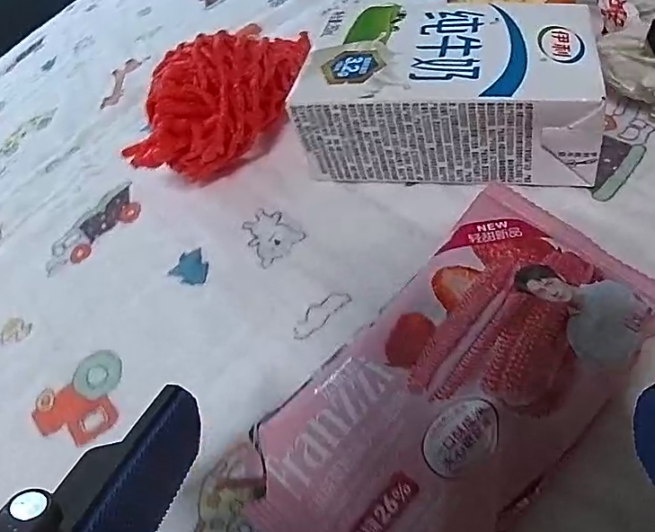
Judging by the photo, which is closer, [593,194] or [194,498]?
[194,498]

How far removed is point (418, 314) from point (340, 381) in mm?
27

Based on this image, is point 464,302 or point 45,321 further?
point 45,321

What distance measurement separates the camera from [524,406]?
120 mm

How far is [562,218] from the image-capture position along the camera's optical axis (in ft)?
0.582

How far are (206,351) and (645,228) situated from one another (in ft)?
0.513

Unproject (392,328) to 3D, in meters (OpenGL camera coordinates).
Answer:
(0.017, -0.016, -0.142)

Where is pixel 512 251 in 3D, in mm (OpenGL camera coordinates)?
(53, 4, -152)

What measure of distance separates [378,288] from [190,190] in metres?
0.102

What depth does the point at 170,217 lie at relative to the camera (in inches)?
9.04

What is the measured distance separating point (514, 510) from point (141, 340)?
0.141 metres

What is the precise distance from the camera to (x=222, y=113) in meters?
0.205

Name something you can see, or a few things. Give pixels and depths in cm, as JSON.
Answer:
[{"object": "pink wafer packet", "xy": [460, 416], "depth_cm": 12.0}, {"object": "white milk carton", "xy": [451, 93], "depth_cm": 16.5}]

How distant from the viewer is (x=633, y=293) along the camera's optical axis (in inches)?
5.29

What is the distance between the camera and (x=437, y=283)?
149 millimetres

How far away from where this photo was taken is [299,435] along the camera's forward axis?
0.130m

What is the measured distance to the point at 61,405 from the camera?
0.191 metres

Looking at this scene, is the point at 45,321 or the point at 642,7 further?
the point at 45,321
